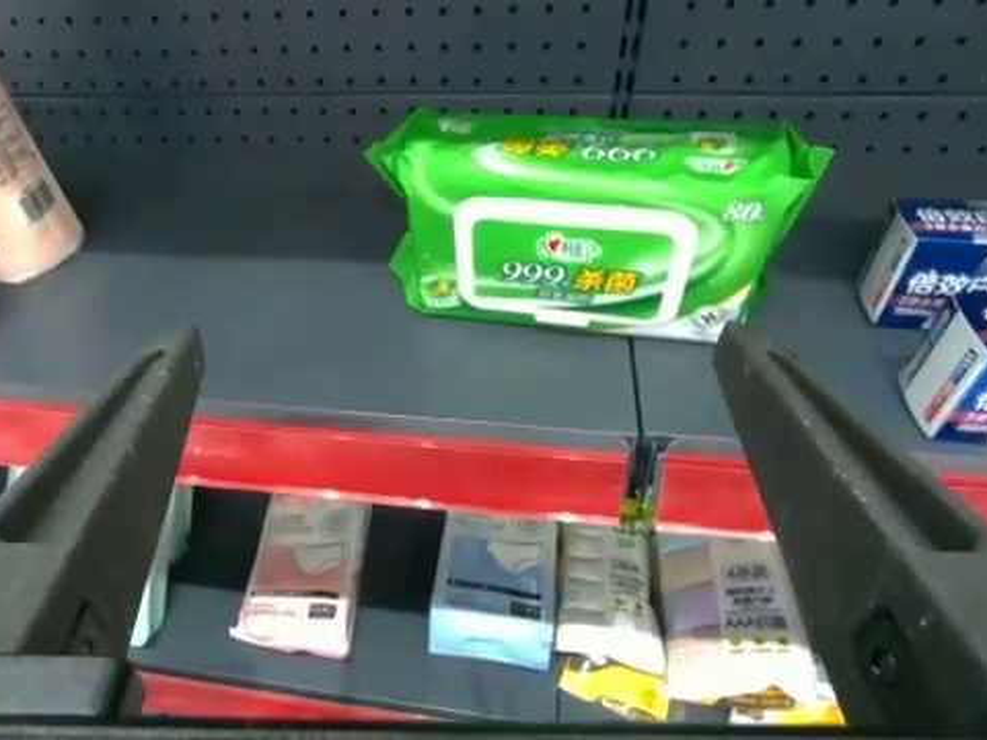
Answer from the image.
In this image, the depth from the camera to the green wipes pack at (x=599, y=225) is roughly 32.2 centimetres.
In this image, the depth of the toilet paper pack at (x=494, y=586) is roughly 67.1 centimetres.
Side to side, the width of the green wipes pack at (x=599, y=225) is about 10.9 centimetres.
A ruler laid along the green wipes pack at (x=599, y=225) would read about 17.7 centimetres.
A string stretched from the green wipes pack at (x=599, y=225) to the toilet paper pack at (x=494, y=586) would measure 44.7 centimetres.
